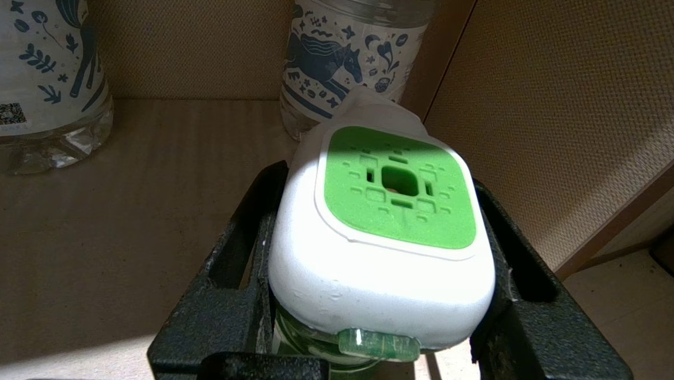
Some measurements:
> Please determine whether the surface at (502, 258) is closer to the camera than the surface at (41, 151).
Yes.
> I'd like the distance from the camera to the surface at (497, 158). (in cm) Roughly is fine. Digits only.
19
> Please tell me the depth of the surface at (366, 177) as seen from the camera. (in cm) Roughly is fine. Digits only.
8
